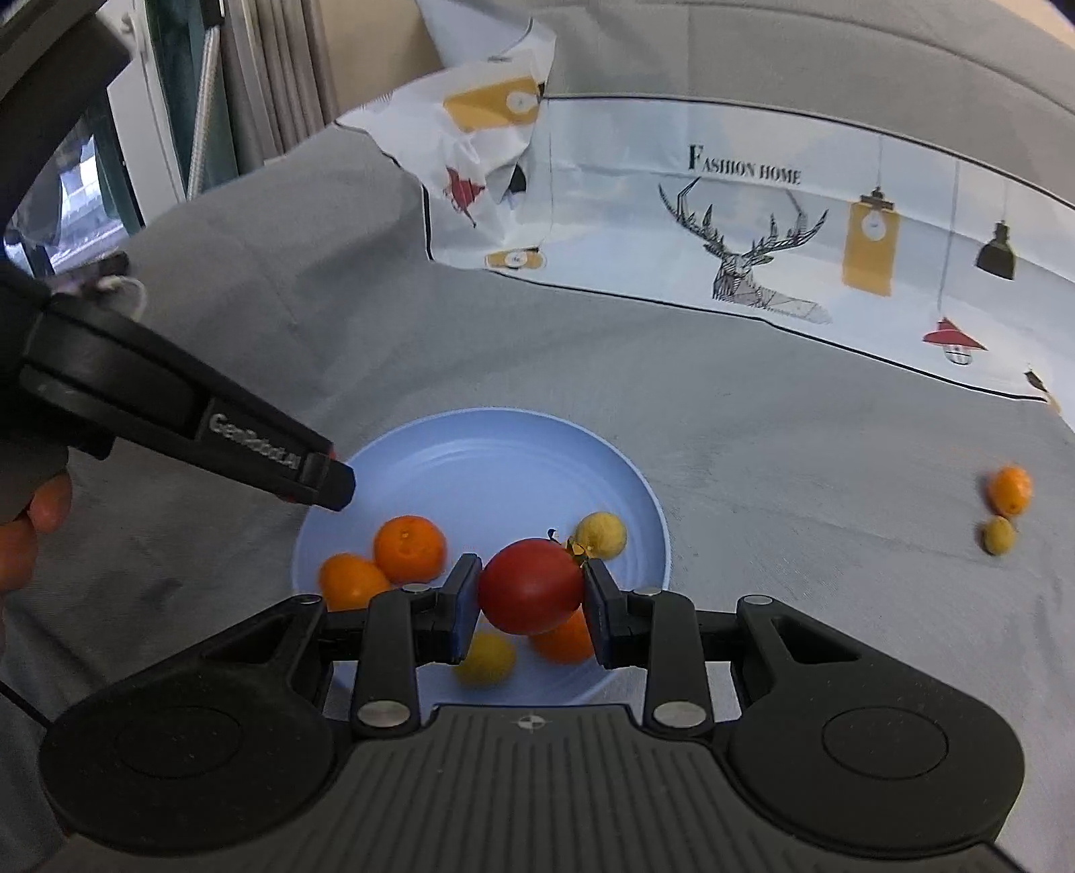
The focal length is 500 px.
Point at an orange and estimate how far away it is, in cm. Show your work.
Pixel: (408, 544)
Endpoints: (373, 549), (446, 549)
Apparent span = 446 - 373 = 73 px
Real span ~ 3.8 cm
Distance = focal length * real span / apparent span = 500 * 3.8 / 73 = 26.0 cm
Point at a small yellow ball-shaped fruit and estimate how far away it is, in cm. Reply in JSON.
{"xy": [490, 659], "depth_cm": 21.0}
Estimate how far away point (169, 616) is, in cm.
23.8
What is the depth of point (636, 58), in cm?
42.0
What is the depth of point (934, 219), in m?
0.37
